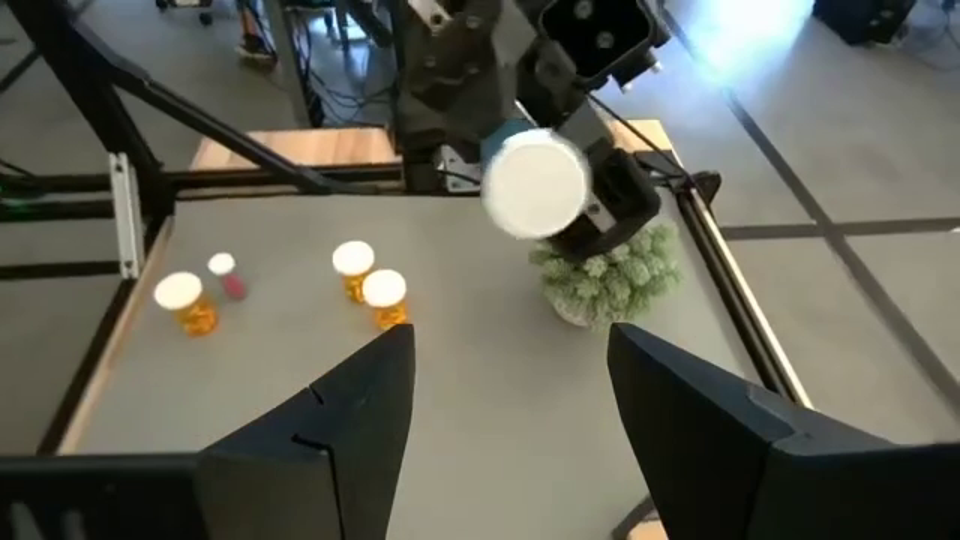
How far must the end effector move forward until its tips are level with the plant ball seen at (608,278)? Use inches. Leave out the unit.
13.7

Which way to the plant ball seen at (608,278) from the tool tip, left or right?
right

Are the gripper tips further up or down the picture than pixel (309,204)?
down

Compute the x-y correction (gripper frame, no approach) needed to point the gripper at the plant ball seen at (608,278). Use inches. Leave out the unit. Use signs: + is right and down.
[4.6, 4.9]

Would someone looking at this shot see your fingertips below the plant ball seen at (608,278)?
yes

